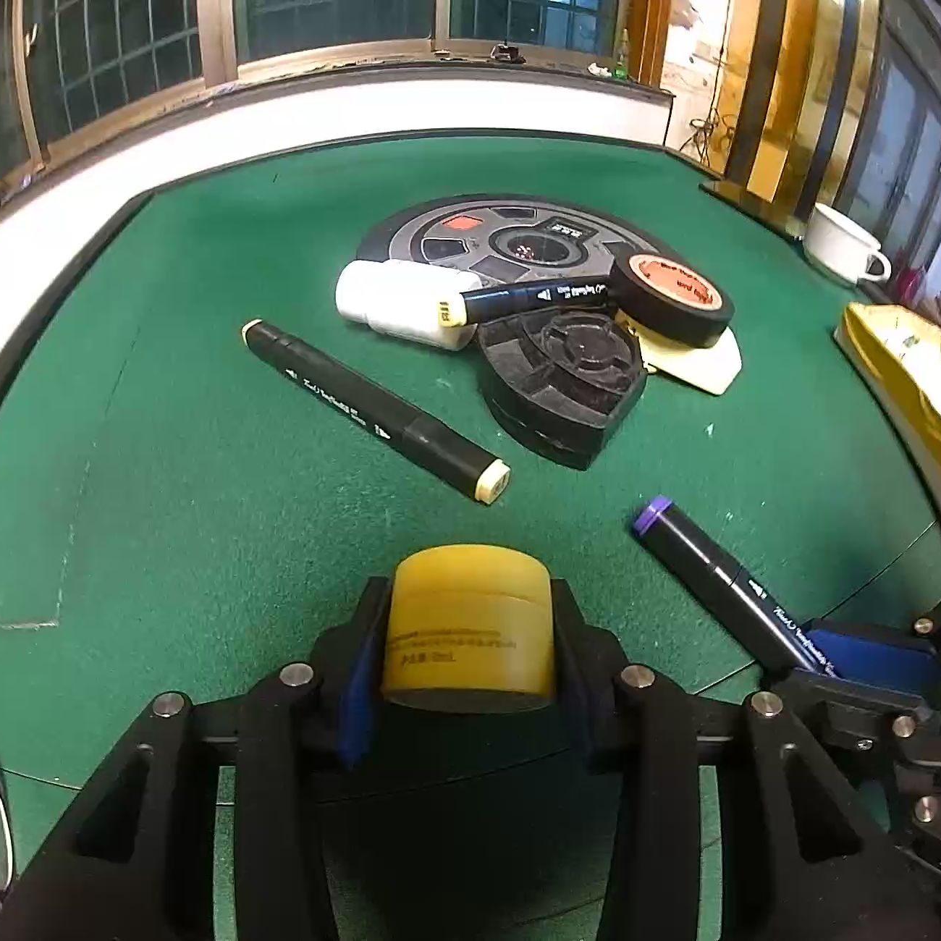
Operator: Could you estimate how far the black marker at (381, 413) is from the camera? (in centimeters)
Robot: Roughly 15.4 cm from the viewpoint.
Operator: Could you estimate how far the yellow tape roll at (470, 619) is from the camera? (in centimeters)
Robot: Roughly 8.6 cm from the viewpoint.
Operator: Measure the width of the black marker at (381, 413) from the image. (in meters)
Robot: It measures about 0.016 m.
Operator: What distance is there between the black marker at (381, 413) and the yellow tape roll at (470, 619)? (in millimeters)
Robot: 90 mm or so.
